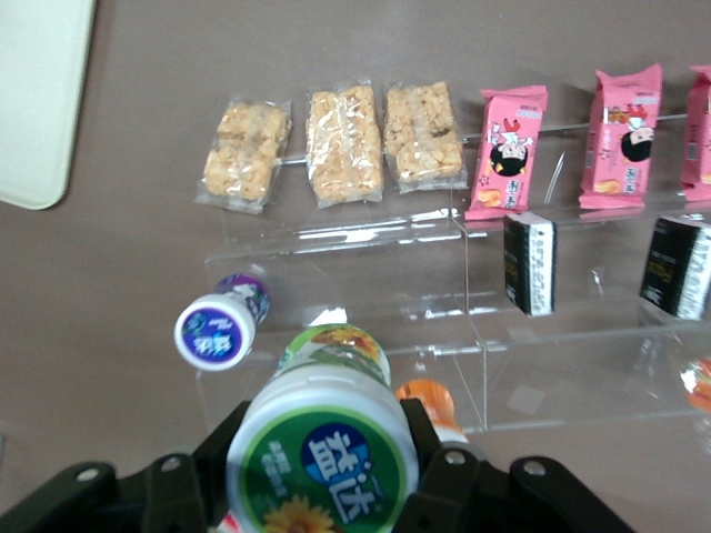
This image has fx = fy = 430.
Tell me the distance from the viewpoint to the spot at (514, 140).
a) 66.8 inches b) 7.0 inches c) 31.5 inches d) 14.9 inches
d)
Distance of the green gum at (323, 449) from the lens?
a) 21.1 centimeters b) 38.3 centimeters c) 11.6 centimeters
c)
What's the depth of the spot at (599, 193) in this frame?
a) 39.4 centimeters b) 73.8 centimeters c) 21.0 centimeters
a)
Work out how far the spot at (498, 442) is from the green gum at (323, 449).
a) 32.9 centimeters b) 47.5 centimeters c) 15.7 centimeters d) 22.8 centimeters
b)
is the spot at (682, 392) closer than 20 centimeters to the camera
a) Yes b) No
b)
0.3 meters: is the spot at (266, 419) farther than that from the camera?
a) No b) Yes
a)
